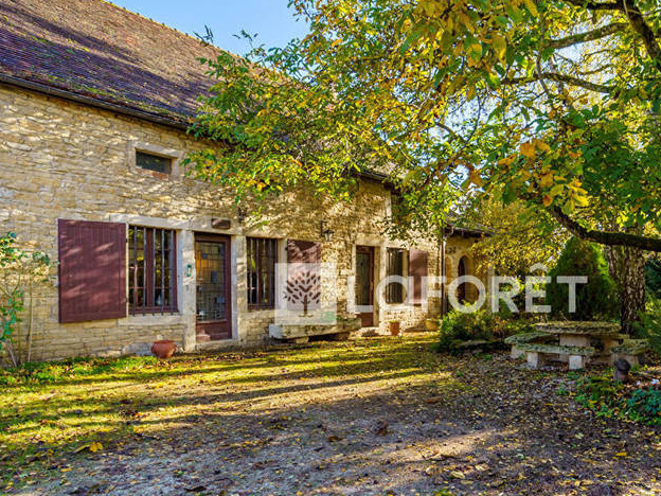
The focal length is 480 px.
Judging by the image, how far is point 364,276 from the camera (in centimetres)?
1288

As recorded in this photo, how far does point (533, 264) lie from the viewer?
12005 millimetres

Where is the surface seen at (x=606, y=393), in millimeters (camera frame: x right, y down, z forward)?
(3433, 1809, 5220)

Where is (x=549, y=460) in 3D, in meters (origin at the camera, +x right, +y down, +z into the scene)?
(1.84, 1.79, 3.57)

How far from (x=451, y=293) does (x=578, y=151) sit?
1180 centimetres

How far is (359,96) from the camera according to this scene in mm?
6552

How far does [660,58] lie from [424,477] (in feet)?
13.7

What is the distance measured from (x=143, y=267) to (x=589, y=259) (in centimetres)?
844

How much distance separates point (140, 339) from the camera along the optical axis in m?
9.14

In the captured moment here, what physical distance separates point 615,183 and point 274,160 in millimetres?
5562

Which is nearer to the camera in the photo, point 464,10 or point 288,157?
point 464,10

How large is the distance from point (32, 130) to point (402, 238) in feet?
23.7

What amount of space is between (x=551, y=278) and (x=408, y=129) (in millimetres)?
5519

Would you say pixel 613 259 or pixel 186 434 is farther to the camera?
pixel 613 259

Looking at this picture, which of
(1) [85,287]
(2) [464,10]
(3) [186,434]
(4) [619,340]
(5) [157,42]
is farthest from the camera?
(5) [157,42]

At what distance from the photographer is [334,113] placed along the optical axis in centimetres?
770

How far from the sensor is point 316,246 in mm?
11493

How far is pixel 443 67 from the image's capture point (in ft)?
10.0

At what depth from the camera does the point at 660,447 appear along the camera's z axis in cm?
362

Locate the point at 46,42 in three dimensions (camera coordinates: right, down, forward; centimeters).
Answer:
(-464, -342, 987)

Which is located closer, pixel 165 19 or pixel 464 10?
pixel 464 10

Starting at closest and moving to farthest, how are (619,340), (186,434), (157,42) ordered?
(186,434)
(619,340)
(157,42)

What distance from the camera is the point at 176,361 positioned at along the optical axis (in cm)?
897
